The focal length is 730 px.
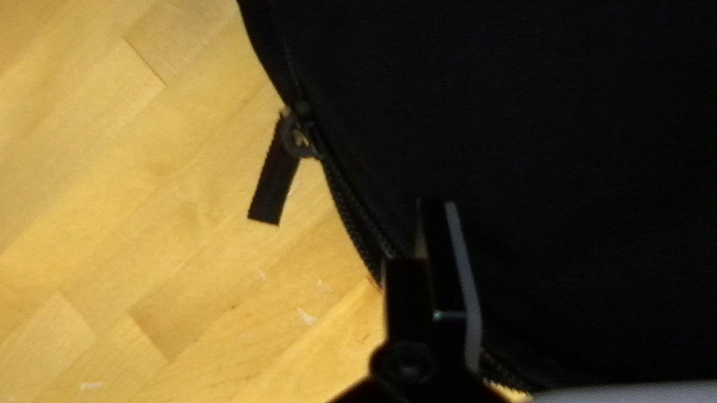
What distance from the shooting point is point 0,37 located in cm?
31.2

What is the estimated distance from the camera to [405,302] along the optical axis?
0.12 m

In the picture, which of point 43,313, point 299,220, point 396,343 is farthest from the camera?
point 43,313

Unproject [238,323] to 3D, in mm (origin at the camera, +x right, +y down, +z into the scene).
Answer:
(-49, 49, 300)

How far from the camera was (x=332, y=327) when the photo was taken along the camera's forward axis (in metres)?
0.29

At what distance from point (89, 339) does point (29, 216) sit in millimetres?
59

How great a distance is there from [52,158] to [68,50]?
46mm

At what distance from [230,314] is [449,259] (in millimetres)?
193

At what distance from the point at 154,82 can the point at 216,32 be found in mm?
34

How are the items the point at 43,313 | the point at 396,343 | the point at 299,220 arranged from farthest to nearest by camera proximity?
the point at 43,313
the point at 299,220
the point at 396,343

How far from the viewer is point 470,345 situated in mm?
113

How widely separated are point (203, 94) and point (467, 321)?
0.21 metres

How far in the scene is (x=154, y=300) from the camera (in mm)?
307

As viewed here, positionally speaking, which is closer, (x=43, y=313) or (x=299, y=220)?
(x=299, y=220)

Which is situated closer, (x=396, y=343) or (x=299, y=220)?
(x=396, y=343)

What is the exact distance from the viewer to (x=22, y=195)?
314mm

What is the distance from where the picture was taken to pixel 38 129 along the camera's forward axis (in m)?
0.31

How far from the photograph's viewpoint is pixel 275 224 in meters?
0.29

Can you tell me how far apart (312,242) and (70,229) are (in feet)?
0.34

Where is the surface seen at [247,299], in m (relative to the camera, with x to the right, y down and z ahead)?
(-0.045, 0.039, 0.299)

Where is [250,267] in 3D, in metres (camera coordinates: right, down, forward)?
(-0.044, 0.026, 0.298)

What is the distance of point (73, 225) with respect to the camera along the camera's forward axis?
12.25 inches
